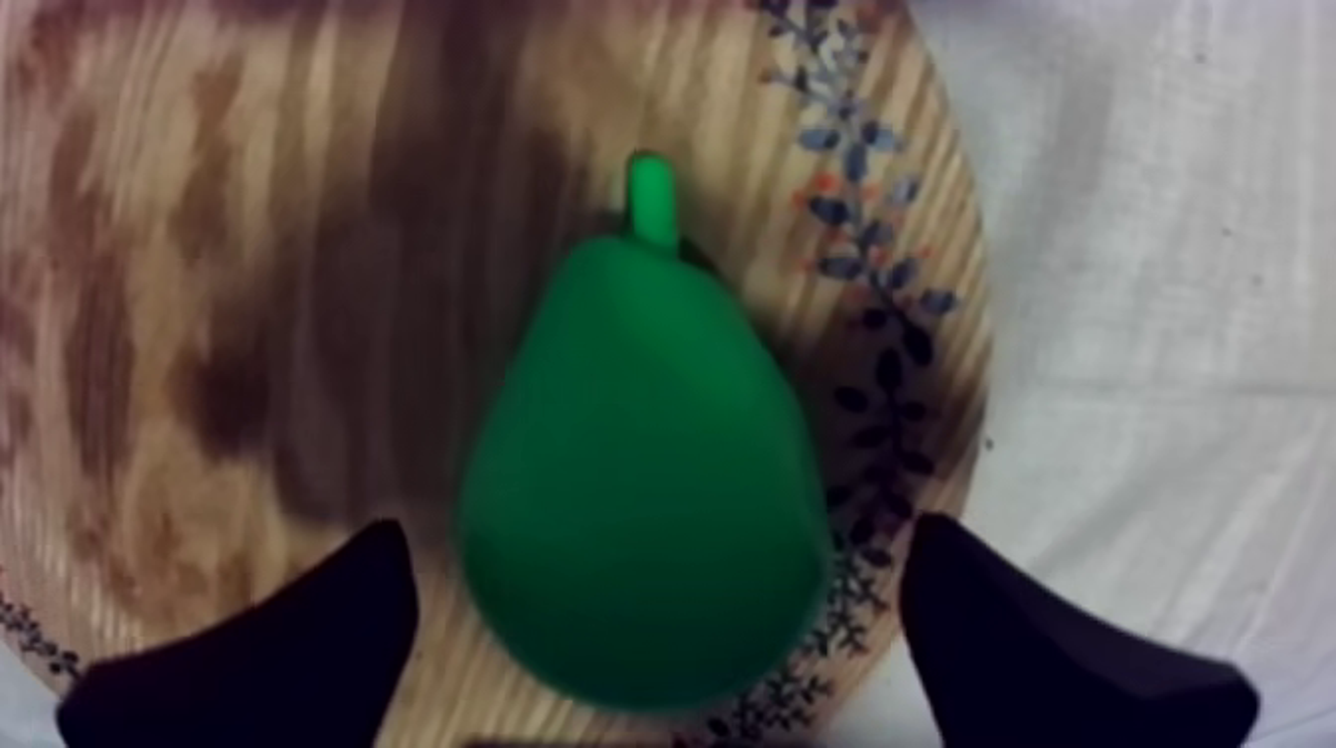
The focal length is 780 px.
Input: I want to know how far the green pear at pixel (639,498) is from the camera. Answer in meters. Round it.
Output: Close to 0.11 m.
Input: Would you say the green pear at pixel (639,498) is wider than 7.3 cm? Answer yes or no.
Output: No.
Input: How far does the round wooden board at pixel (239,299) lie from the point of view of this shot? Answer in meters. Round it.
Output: The round wooden board at pixel (239,299) sits about 0.14 m away.
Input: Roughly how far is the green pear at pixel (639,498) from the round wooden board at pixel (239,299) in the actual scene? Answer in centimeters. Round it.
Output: About 10 cm, straight-line.
